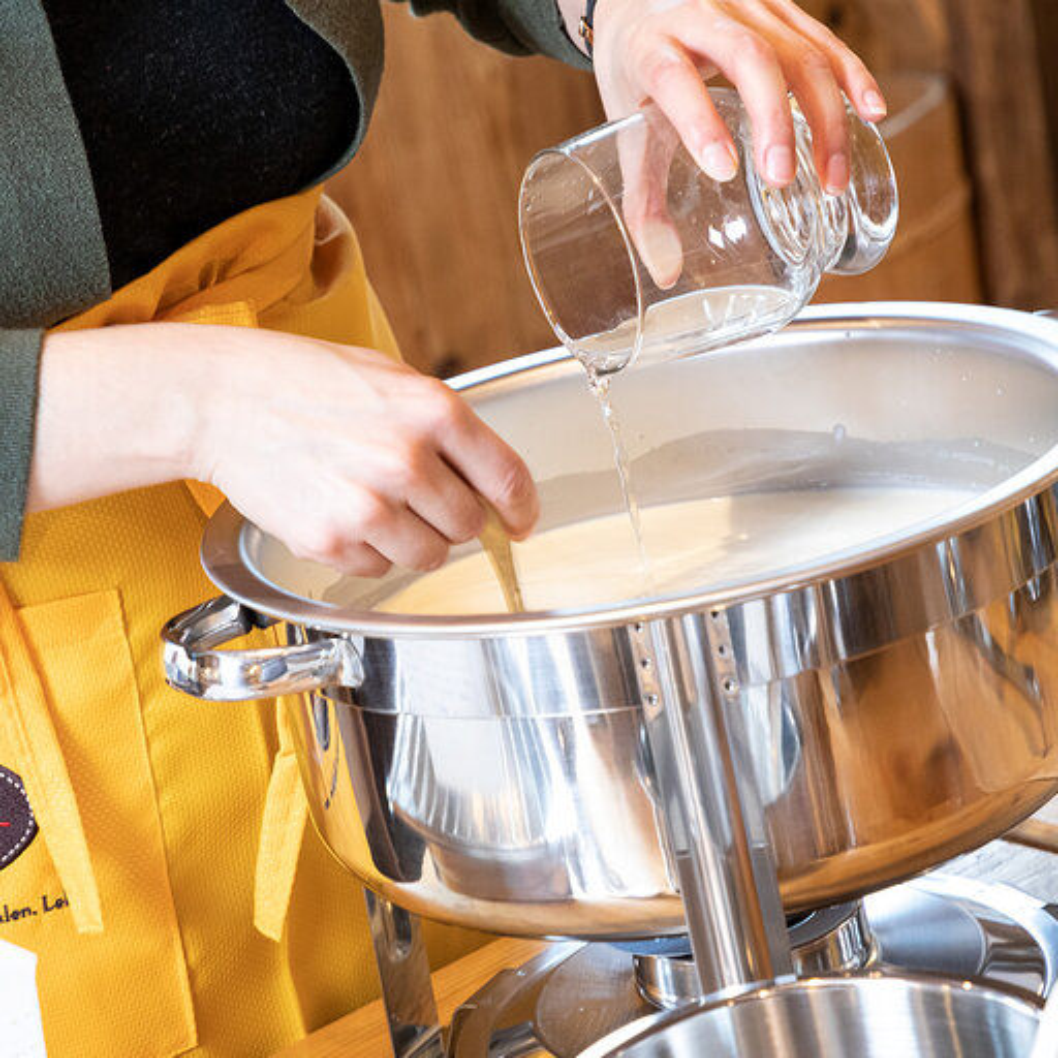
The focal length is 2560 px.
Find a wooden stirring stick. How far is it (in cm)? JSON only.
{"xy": [501, 558], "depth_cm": 118.9}
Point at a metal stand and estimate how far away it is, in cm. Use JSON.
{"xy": [711, 806], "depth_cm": 101.3}
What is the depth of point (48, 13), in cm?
130.3
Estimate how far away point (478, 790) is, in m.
1.052
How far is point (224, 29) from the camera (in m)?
1.345
